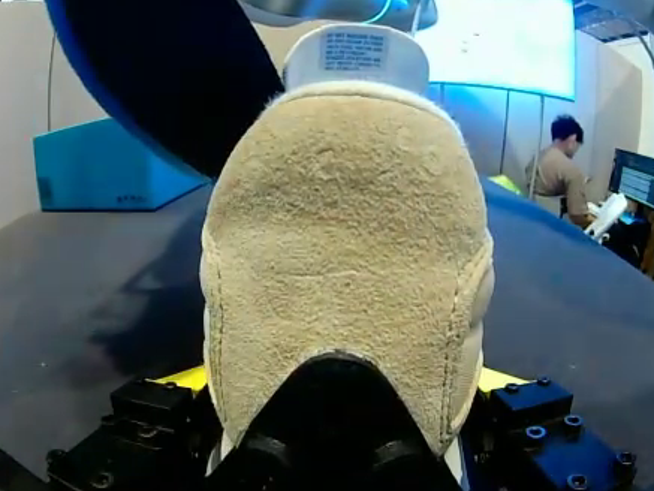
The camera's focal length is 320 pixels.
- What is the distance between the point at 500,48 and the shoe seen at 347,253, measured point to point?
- Somewhere around 199.1cm.
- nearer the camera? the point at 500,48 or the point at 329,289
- The point at 329,289 is nearer the lens.
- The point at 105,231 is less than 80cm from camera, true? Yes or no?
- Yes.
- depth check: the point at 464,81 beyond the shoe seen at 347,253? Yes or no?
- Yes.
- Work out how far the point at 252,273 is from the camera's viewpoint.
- Somewhere near 7.4cm.
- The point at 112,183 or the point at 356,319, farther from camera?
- The point at 112,183 is further away.
